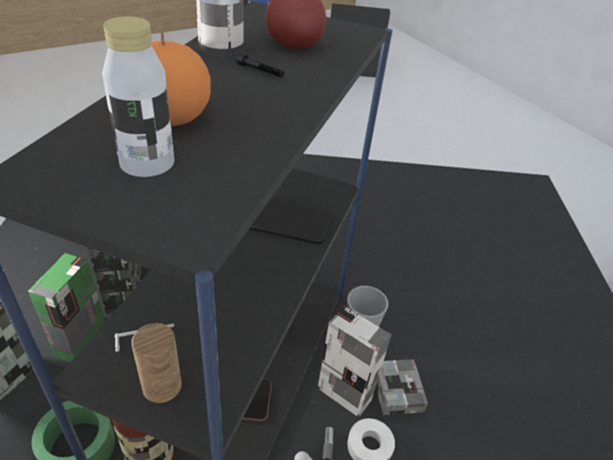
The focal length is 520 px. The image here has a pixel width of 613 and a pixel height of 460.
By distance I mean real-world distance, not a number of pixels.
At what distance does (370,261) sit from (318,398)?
35.5cm

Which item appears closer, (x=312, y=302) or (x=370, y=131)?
(x=370, y=131)

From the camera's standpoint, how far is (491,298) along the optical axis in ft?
3.51

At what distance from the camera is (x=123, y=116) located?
0.37 m

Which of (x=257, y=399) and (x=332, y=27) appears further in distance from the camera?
(x=257, y=399)

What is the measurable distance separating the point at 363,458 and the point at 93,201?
59.3 centimetres

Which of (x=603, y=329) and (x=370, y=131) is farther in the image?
(x=603, y=329)

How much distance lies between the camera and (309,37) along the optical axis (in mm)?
587

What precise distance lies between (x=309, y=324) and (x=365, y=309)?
110 mm

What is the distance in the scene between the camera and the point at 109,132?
0.45 meters

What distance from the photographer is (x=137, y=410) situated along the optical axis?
1.761ft

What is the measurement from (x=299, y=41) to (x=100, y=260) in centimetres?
51.7

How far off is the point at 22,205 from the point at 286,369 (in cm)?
60.6

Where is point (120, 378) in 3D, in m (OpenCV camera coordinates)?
(-0.203, 0.162, 0.563)

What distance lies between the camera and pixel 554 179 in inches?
103.95

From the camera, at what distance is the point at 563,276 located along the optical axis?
1.14m

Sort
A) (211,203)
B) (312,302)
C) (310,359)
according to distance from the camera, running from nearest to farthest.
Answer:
(211,203) → (310,359) → (312,302)

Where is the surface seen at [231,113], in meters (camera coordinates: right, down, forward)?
(-0.072, -0.112, 0.491)

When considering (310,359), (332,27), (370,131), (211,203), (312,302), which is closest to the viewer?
(211,203)

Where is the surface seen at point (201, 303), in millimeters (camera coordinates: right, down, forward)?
(-69, 49, 342)

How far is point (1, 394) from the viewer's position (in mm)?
814

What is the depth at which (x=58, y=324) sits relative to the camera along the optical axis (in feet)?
2.66

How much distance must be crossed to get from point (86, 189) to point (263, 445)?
21.50 inches
